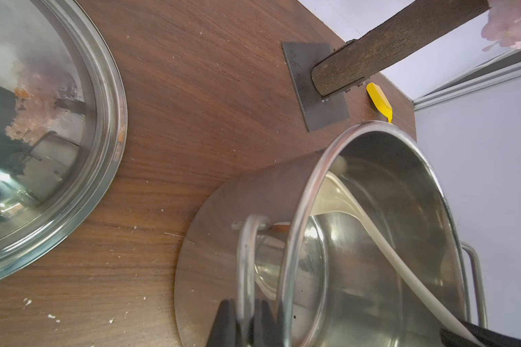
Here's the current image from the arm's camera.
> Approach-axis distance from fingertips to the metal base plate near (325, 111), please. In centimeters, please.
36.8
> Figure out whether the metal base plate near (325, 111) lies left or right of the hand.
right
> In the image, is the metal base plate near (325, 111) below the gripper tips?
no
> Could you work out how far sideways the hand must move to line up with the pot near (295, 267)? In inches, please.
1.0 to the right
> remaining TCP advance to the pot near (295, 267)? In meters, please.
0.016
